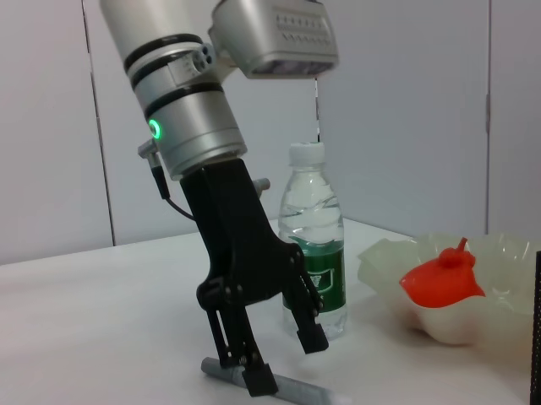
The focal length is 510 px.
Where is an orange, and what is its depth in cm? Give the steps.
Pixel: (442, 278)
Opposite edges: (415, 302), (473, 267)
Span in pixels = sqrt((473 - 415)^2 + (302 - 267)^2) = 68 px
True span ≈ 6.1 cm
Depth = focal length * true span / span in pixels = 510 * 6.1 / 68 = 45.8 cm
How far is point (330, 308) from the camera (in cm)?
46.5
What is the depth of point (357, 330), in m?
0.495
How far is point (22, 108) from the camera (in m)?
0.795
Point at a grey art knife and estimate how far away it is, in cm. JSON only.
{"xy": [288, 389], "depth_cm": 38.0}
